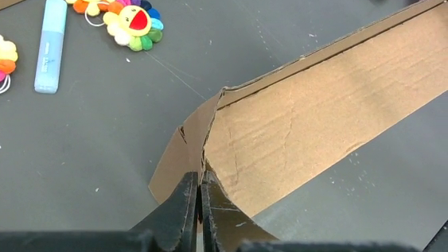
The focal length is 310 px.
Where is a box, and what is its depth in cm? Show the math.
Pixel: (271, 131)
Edges: (283, 67), (342, 158)
Span in pixels = sqrt((342 - 283)^2 + (158 - 67)^2) = 108 px
Real span: about 6.5 cm
Depth = focal length * real span / span in pixels = 310 * 6.5 / 108 = 18.7 cm
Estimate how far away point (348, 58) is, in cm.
21.1
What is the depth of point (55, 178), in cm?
31.6
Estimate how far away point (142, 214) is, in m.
0.32
